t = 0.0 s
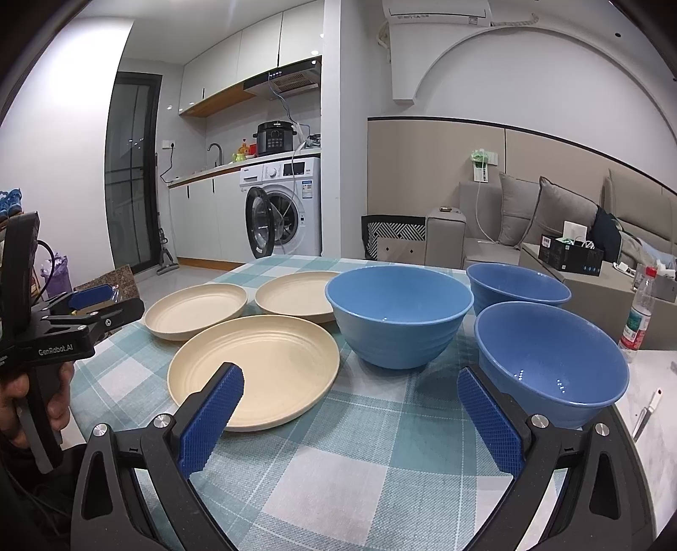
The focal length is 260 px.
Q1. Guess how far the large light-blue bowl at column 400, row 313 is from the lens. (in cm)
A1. 36.2 cm

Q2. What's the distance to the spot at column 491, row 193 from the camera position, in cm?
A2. 145.4 cm

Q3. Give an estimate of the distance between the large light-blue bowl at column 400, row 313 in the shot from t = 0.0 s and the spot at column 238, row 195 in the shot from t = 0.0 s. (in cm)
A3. 186.1 cm

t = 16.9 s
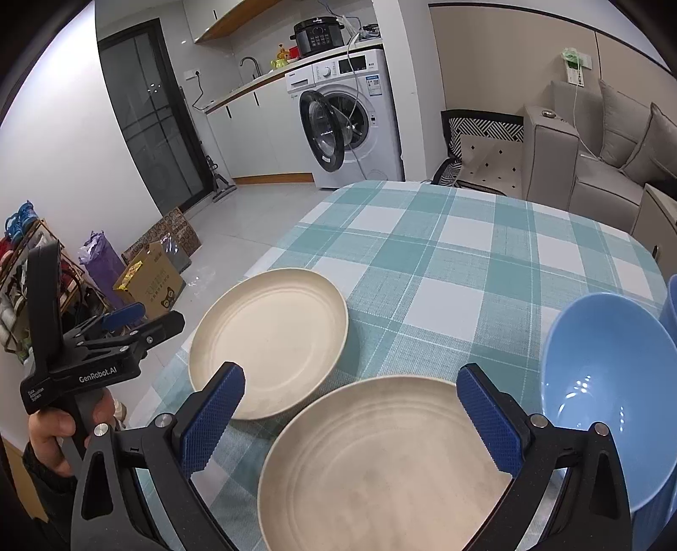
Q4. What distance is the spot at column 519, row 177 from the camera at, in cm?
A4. 133.4 cm

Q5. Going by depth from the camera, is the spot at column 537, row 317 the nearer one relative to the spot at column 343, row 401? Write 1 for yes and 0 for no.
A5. 0

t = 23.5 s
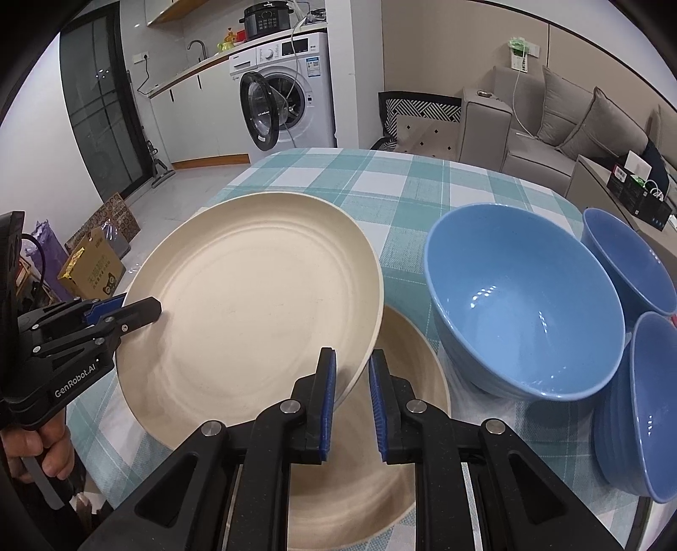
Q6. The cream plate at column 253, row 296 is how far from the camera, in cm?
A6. 17.2 cm

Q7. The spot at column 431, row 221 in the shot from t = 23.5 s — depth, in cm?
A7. 32.1 cm

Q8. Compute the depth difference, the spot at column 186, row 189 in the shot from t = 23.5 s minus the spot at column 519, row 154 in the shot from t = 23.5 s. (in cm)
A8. 79.8 cm

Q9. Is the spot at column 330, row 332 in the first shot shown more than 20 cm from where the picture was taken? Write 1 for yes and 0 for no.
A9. 1

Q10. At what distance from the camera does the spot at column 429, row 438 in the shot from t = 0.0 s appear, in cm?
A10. 19.7 cm

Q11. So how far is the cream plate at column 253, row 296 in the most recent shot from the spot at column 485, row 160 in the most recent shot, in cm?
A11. 105.3 cm

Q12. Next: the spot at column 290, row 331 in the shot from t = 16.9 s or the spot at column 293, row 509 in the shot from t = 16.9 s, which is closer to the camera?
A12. The spot at column 293, row 509 in the shot from t = 16.9 s

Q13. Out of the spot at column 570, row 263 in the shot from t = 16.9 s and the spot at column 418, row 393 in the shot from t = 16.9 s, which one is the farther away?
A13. The spot at column 570, row 263 in the shot from t = 16.9 s

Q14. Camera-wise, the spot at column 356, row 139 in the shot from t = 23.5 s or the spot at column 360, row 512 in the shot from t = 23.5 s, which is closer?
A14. The spot at column 360, row 512 in the shot from t = 23.5 s

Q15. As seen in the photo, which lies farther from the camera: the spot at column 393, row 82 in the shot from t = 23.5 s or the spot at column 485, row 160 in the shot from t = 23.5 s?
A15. The spot at column 393, row 82 in the shot from t = 23.5 s

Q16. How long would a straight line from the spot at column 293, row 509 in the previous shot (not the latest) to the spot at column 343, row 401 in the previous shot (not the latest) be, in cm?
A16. 10.7 cm

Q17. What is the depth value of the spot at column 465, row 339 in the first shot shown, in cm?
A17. 34.1 cm

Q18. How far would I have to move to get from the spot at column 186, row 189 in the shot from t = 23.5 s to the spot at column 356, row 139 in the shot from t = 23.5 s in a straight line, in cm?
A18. 132.3 cm

